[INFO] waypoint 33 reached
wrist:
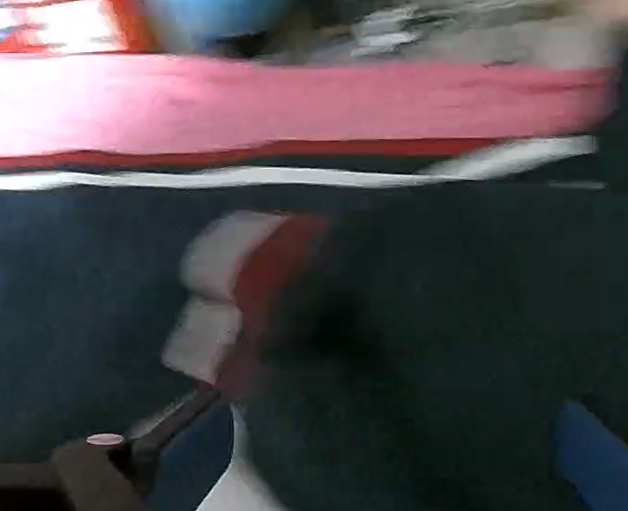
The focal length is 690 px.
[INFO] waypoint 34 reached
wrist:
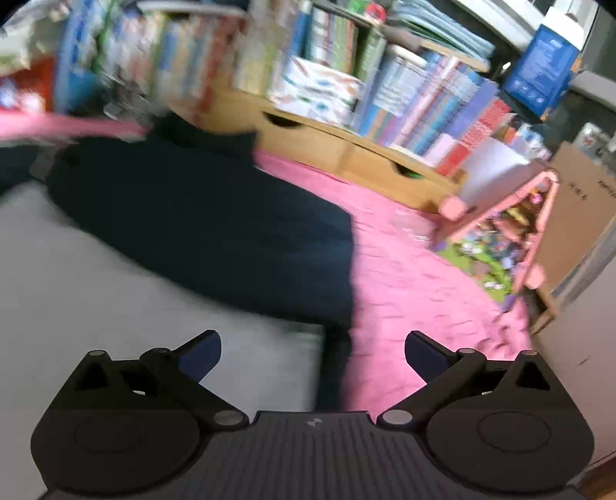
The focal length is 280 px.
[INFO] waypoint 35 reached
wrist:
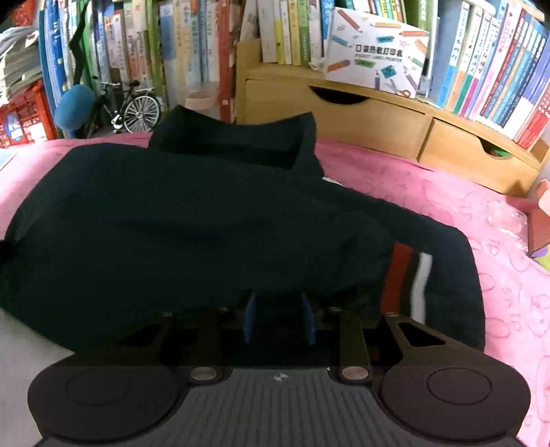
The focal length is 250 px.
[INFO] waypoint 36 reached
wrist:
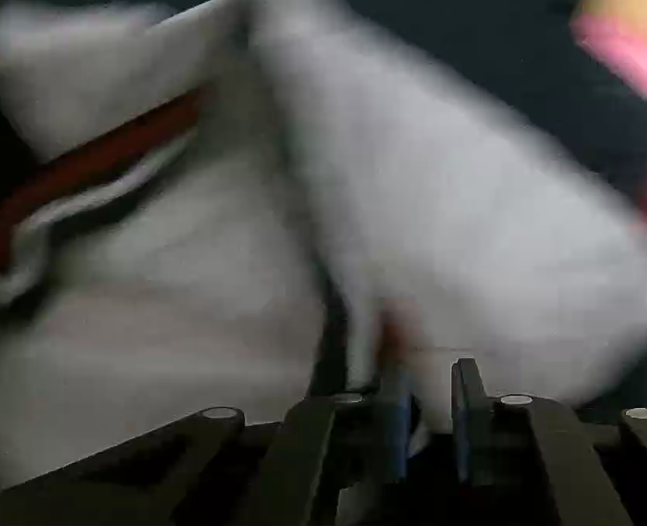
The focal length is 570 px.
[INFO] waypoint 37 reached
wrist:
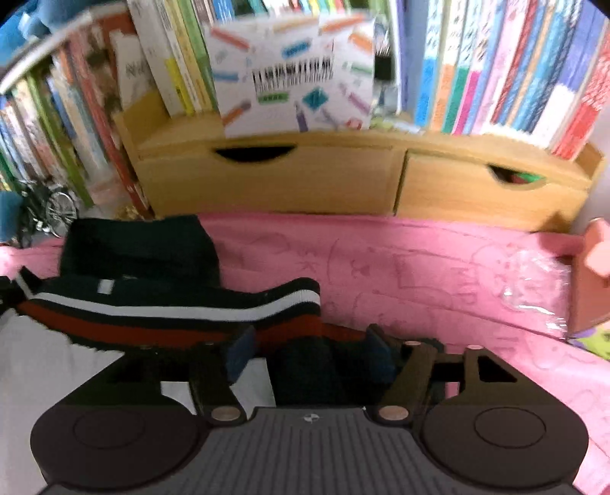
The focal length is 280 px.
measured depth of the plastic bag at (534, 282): 206 millimetres
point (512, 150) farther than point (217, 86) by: 37 millimetres
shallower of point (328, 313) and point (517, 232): Point (328, 313)
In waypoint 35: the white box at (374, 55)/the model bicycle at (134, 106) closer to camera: The white box
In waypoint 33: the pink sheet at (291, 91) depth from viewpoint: 350 millimetres
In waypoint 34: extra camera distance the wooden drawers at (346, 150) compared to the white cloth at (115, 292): 287 millimetres
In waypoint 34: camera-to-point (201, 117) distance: 406 millimetres
